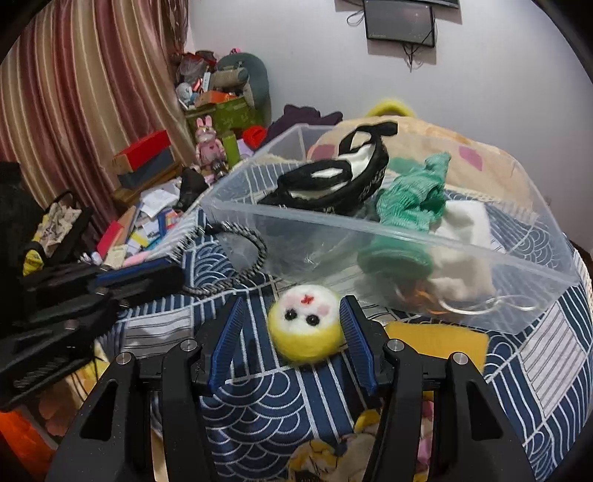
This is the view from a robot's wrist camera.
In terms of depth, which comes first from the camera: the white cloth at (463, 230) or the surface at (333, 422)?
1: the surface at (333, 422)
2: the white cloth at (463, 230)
1

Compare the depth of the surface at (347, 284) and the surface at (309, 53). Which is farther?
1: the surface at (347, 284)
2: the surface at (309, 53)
2

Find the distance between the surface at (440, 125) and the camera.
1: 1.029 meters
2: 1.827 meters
1

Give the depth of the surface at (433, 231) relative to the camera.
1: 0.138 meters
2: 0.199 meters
1

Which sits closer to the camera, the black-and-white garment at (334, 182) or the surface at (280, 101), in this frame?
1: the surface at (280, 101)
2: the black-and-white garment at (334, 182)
2

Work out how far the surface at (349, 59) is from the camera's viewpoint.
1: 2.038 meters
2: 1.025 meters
2

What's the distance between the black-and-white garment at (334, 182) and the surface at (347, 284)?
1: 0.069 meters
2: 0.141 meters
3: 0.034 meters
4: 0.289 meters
1

